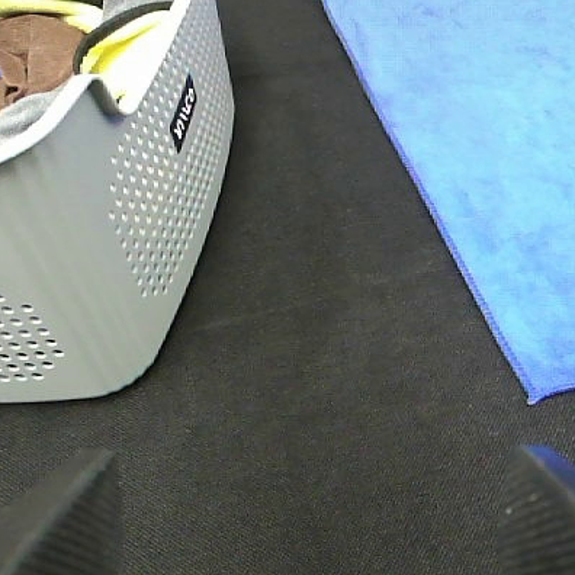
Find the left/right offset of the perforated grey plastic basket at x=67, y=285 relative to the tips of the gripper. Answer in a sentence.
For the fingers to line up with the perforated grey plastic basket at x=67, y=285, the hand should shift 12.0 cm to the left.
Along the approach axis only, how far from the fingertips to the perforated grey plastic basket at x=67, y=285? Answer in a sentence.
Depth-wise, along the approach, the perforated grey plastic basket at x=67, y=285 lies in front of the fingers by 24.8 cm.
